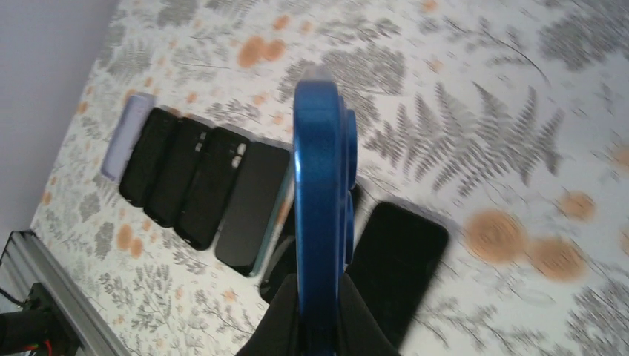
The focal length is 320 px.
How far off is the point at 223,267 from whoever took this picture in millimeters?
374
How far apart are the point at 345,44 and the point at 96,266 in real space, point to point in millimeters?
512
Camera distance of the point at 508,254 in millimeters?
235
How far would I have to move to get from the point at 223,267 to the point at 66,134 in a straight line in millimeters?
616
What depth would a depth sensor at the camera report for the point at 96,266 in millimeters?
514
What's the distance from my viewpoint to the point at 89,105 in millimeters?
654
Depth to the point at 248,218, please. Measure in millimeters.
359
